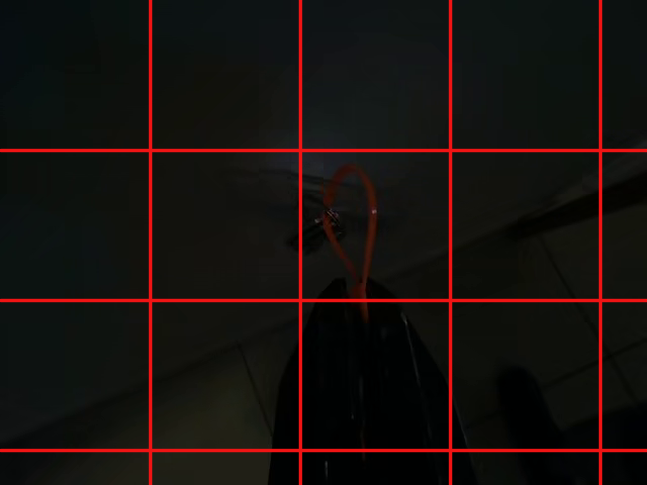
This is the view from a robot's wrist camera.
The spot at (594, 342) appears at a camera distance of 694 millimeters.
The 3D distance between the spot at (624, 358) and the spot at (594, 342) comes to 53 millimeters.
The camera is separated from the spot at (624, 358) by 687 millimeters.
